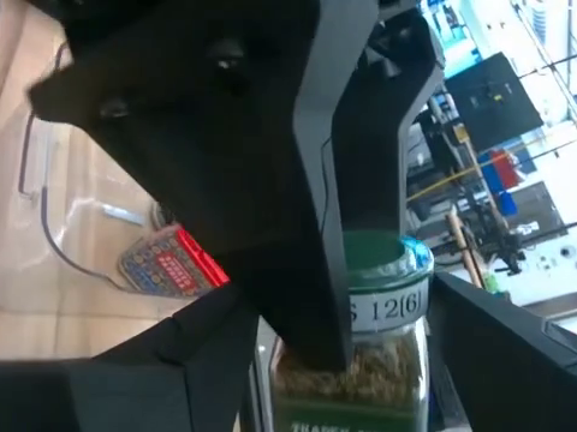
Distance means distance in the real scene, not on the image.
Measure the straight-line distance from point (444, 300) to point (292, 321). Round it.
Around 0.04 m
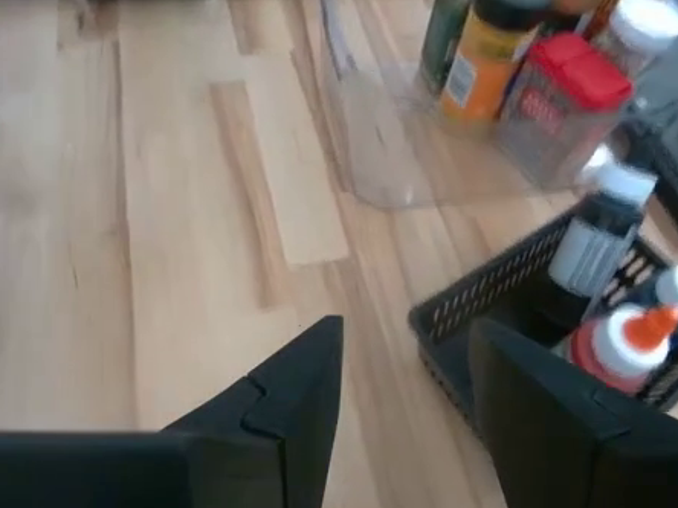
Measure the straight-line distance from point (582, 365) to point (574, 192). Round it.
Around 0.19 m
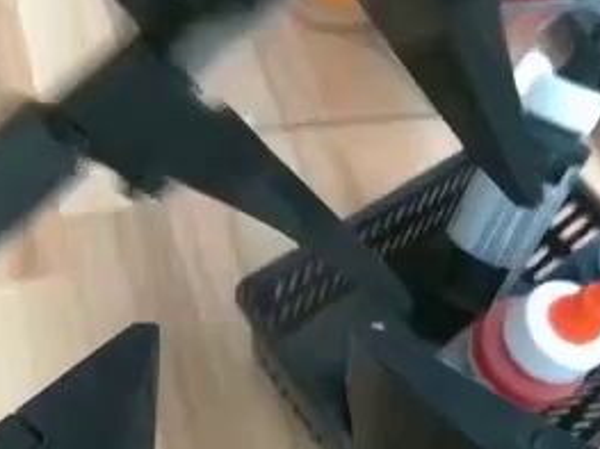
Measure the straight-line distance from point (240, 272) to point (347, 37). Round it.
Around 0.16 m
